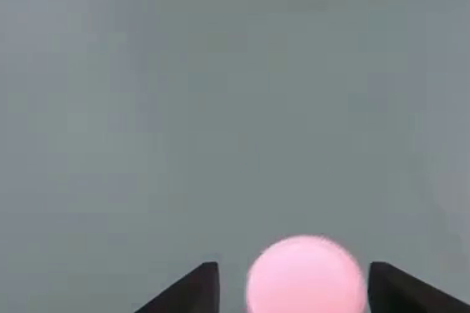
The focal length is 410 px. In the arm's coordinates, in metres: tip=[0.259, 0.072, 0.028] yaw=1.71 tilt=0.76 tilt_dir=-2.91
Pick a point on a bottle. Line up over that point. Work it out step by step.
Bottle: at (304, 294)
Where the gripper would land: (303, 285)
Offset right in the image ≈ -0.001 m
Offset up in the image ≈ -0.006 m
Image right, in the arm's axes = (cos(yaw), sin(yaw)) = (cos(1.71), sin(1.71)) = (-0.139, 0.990)
Image up, in the arm's axes = (-sin(yaw), cos(yaw)) = (-0.990, -0.139)
Move = offset right × image right + offset up × image up = -0.001 × (-0.139, 0.990) + (-0.006) × (-0.990, -0.139) = (0.006, 0.000) m
New position = tip + move = (0.259, 0.072) + (0.006, 0.000) = (0.265, 0.072) m
Length of the move = √(0.006² + 0.000²) = 0.006 m
Lined up before the move (within 0.02 m)? 0.006 < 0.02, so yes
